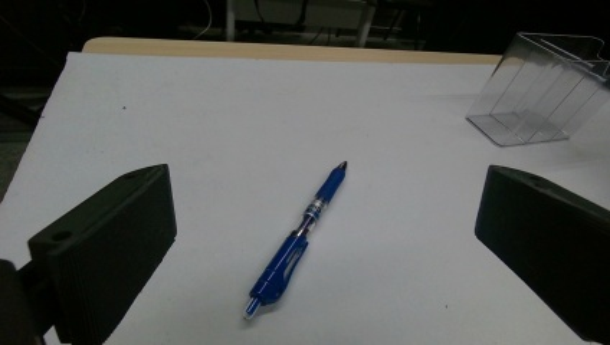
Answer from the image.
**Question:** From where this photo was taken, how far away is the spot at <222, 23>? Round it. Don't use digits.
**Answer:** one hundred eighty-five centimetres

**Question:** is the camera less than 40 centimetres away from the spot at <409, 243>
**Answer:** yes

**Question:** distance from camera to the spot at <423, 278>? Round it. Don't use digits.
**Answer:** twenty-one centimetres

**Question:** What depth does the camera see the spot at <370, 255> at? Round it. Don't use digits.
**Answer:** twenty-one centimetres

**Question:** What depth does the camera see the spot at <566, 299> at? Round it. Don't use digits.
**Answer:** seven centimetres

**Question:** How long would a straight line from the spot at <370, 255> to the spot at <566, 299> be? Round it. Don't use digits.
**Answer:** fourteen centimetres

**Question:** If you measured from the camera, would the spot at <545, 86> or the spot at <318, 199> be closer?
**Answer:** the spot at <318, 199>

